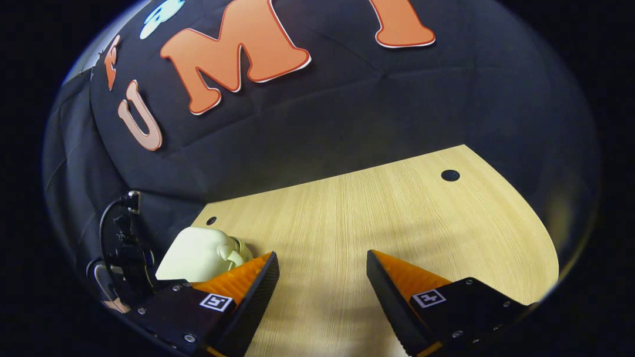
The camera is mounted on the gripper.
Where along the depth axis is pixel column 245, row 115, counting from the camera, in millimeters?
It's 433 mm away.
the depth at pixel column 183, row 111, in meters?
It's about 0.42 m away.
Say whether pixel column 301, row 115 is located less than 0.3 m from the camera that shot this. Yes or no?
No
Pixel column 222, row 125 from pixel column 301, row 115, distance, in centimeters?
Looks like 23 cm.
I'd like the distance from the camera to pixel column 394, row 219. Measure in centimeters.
Estimated at 38 cm.
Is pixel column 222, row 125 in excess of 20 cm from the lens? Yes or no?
Yes
